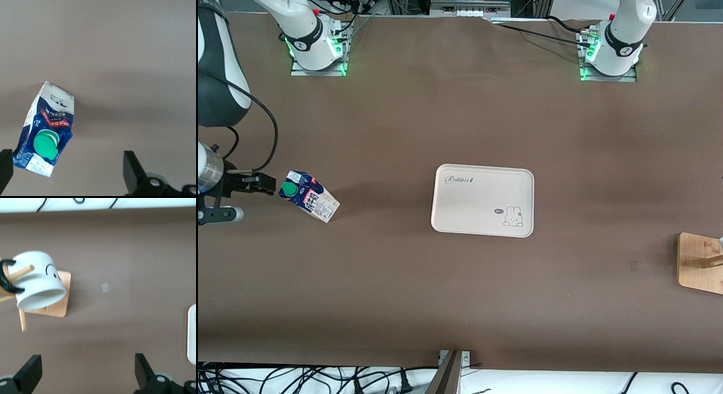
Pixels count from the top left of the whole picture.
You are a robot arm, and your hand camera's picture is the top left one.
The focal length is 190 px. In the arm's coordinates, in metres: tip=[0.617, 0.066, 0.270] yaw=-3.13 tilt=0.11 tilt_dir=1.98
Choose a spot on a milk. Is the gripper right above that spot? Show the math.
Milk: pixel (44, 131)
Where the gripper would land: (71, 87)
Error right in the image: about -0.035 m
Error up in the image: about -0.018 m
Image right, in the arm's axes = (cos(yaw), sin(yaw)) = (cos(-3.13), sin(-3.13)) = (-1.000, -0.012)
Image up, in the arm's axes = (-sin(yaw), cos(yaw)) = (0.012, -1.000)
Move = error right * image right + error up * image up = -0.035 * (-1.000, -0.012) + (-0.018) * (0.012, -1.000) = (0.035, 0.018) m
New position = tip + move = (0.617, 0.066) + (0.035, 0.018) = (0.652, 0.084) m
Distance to move = sqrt(0.035^2 + 0.018^2) = 0.039 m
Lined up (within 0.02 m)? 0.039 >= 0.02, so no
